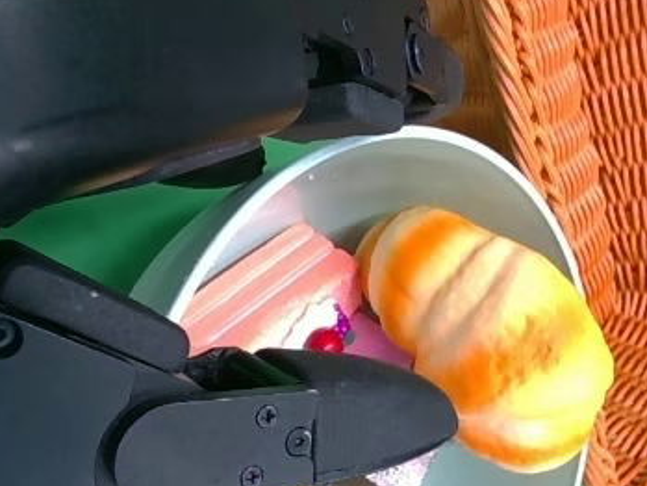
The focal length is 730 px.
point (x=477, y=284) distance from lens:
22.5 centimeters
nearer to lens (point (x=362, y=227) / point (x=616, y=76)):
point (x=362, y=227)
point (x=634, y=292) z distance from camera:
44.2 centimeters
